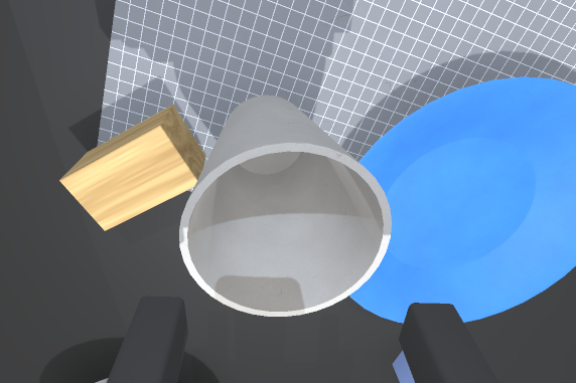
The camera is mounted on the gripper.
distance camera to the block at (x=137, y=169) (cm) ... 19
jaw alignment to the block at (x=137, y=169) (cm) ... left: 8 and up: 0
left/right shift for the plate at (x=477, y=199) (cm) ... right: 15
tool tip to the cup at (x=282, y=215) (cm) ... 10
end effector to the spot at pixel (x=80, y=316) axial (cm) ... 13
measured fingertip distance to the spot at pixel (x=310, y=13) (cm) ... 17
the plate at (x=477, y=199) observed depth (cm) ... 26
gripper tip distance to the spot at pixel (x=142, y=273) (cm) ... 21
